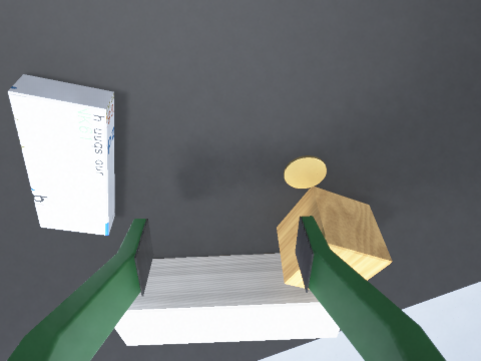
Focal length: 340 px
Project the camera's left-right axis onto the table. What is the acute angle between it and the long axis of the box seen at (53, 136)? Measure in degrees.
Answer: 76 deg
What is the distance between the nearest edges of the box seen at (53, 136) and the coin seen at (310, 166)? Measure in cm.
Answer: 9 cm
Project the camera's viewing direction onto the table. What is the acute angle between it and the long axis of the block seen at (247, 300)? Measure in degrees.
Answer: 90 deg
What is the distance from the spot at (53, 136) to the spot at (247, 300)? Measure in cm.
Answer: 14 cm
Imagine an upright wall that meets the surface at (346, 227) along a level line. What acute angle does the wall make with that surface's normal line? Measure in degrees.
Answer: 90 deg
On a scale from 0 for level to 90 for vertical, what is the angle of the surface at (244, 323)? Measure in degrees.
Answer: 0 deg
